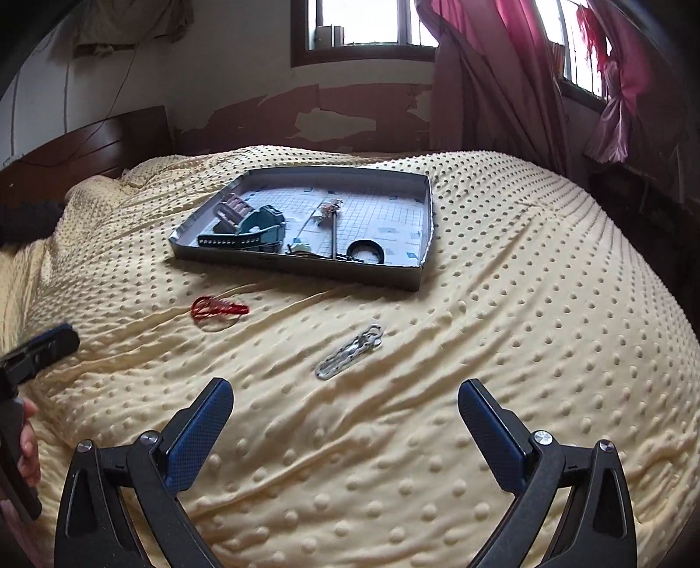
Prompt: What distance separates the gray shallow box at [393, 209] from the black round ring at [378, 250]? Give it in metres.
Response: 0.111m

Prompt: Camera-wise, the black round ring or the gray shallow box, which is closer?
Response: The black round ring

